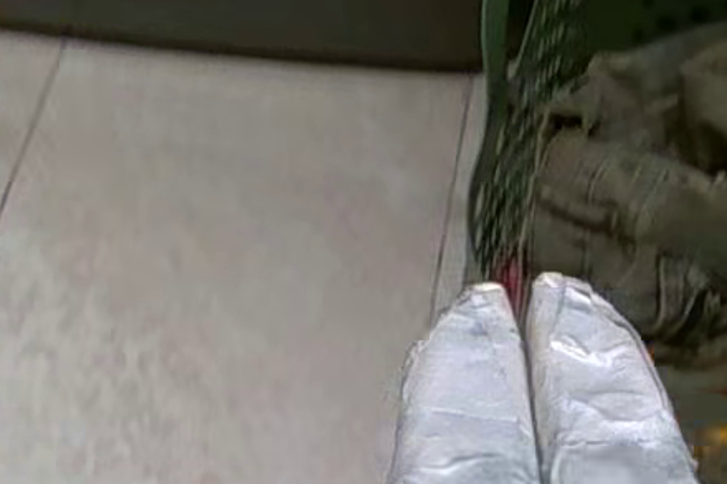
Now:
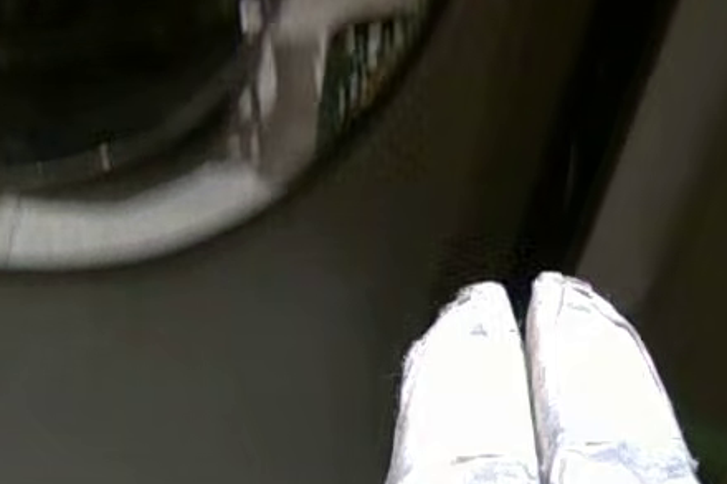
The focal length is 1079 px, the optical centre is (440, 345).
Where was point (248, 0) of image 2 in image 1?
out of view
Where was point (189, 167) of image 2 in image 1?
out of view
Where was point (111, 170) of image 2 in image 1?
out of view
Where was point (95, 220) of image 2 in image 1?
out of view
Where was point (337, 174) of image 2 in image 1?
out of view
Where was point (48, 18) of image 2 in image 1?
out of view
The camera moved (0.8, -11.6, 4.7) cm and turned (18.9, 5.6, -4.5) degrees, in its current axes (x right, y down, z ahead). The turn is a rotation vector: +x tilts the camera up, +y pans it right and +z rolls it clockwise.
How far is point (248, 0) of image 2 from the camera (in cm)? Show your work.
Match in image 1: out of view, so can't triangulate
Estimated depth ~ 50.1 cm
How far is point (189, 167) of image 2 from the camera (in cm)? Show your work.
Match in image 1: out of view, so can't triangulate
Estimated depth ~ 56.7 cm
